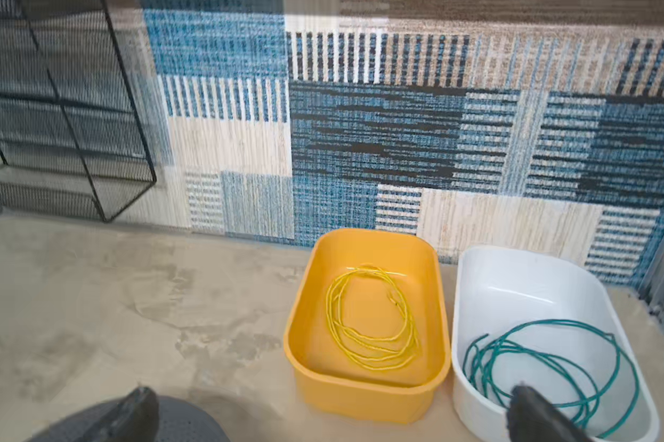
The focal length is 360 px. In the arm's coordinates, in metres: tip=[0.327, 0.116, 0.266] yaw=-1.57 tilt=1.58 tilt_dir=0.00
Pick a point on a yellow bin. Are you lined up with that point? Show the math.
Yellow bin: pixel (359, 403)
Spot straight below the gripper: below the picture
Offset right in the picture: about 0.029 m
Offset up in the picture: about 0.161 m
Picture right, in the arm's axes = (cos(yaw), sin(yaw)) = (cos(-1.57), sin(-1.57)) = (0.001, -1.000)
Picture up, in the arm's axes = (-sin(yaw), cos(yaw)) = (1.000, 0.001)
Move = offset right * picture right + offset up * picture up = 0.029 * (0.001, -1.000) + 0.161 * (1.000, 0.001) = (0.161, -0.029) m
Target = tip + move = (0.327, 0.116) + (0.161, -0.029) = (0.488, 0.087) m
Distance to move = sqrt(0.161^2 + (-0.029)^2) = 0.164 m
Lined up (within 0.02 m)? 0.164 >= 0.02, so no
